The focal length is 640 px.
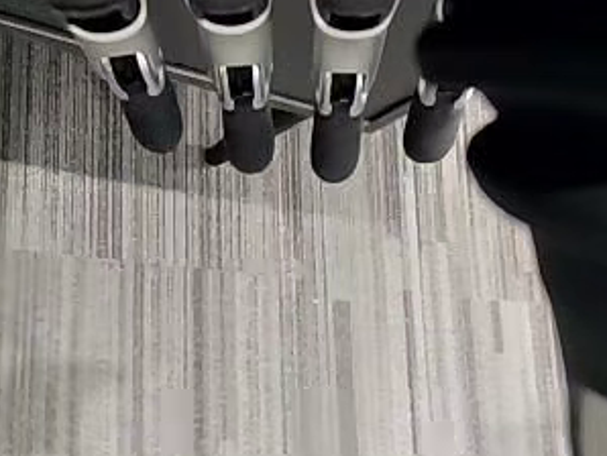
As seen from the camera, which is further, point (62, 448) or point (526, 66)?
point (62, 448)

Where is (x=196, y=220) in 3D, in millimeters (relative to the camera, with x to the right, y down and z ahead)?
(-124, -7, 740)

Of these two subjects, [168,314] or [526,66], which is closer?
[526,66]

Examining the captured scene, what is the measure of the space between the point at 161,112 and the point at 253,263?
610mm

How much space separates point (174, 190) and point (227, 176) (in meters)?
0.077

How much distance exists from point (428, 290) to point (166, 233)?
425 mm

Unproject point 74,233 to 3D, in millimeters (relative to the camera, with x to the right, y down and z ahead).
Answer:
(-234, 6, 652)

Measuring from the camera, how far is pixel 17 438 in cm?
58.6

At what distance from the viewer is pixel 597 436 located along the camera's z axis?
0.083 m

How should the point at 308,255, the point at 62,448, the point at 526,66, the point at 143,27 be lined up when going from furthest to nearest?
the point at 308,255
the point at 62,448
the point at 143,27
the point at 526,66

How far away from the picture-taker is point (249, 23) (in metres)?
0.147

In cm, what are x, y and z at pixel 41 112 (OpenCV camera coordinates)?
(-27.1, -11.8, 66.9)

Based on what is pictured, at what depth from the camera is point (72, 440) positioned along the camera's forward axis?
613mm

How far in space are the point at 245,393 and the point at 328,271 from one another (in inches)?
7.96

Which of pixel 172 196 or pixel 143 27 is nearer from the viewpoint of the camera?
pixel 143 27

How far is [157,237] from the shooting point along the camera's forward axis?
705 mm

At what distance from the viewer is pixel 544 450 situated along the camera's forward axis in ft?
3.363

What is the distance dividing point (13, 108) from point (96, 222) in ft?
0.455

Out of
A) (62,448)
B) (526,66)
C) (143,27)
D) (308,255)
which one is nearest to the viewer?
(526,66)

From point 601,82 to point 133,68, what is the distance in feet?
0.370

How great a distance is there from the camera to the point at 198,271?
72.5 cm

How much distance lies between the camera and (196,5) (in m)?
0.138

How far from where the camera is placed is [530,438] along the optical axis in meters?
1.010
